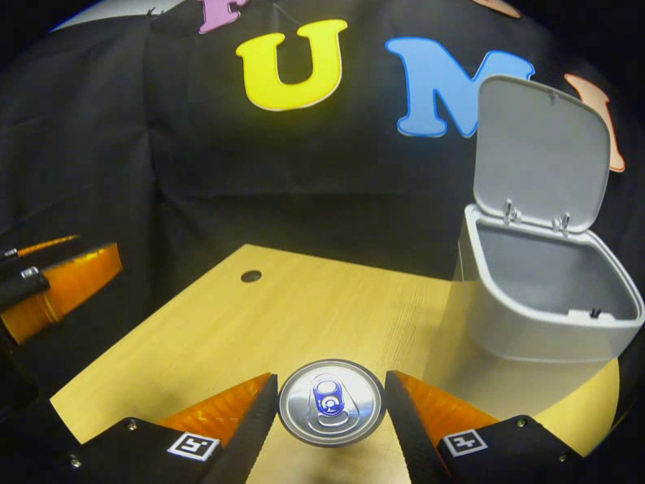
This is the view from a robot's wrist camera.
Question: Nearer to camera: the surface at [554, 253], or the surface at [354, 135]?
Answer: The surface at [554, 253]

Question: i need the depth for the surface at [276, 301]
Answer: 55 centimeters

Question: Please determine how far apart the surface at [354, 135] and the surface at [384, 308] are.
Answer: 44 centimeters

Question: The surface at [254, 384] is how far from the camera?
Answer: 12 centimeters

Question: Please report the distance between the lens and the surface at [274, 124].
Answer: 57 centimeters

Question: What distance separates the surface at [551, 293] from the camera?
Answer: 28 centimeters

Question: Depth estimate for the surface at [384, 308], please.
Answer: 51 centimeters

